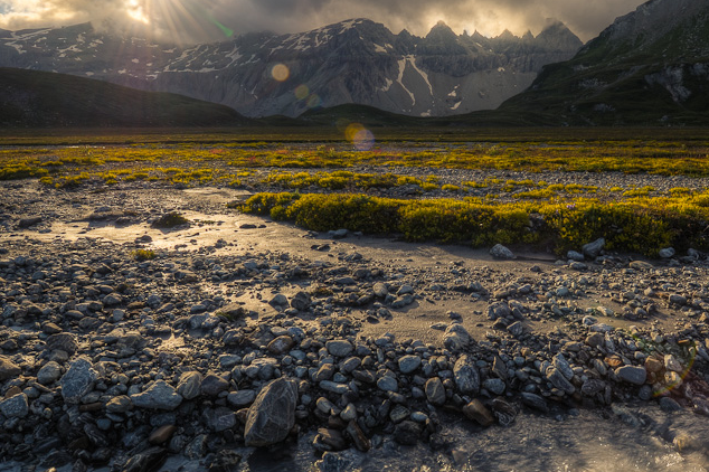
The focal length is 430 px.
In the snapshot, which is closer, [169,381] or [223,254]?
[169,381]

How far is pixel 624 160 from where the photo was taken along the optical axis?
4076cm

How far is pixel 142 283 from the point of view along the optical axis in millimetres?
11913

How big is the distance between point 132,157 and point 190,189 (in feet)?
114

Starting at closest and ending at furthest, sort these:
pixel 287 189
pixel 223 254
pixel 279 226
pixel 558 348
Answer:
pixel 558 348, pixel 223 254, pixel 279 226, pixel 287 189

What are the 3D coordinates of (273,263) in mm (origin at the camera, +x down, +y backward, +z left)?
(705, -13134, 2157)

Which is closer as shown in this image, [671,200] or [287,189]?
[671,200]

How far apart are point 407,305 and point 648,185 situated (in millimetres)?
25180

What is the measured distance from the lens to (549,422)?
625cm

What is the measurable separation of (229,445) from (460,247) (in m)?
9.53

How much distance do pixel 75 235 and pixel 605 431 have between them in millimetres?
18626

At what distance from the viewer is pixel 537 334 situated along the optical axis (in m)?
7.83

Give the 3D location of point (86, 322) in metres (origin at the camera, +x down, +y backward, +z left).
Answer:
(1.58, -9.65, 5.01)

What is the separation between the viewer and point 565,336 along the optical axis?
7.68 metres

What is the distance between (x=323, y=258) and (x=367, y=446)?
25.4ft

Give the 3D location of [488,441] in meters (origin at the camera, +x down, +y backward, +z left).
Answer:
(2.85, -6.07, -1.94)

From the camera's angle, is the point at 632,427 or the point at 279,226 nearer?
the point at 632,427

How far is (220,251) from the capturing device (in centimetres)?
1505

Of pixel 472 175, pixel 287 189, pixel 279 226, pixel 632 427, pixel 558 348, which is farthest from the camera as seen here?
pixel 472 175

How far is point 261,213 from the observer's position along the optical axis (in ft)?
69.9

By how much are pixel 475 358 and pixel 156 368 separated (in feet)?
17.2

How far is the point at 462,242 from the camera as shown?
47.5ft

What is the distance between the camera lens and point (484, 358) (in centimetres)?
733
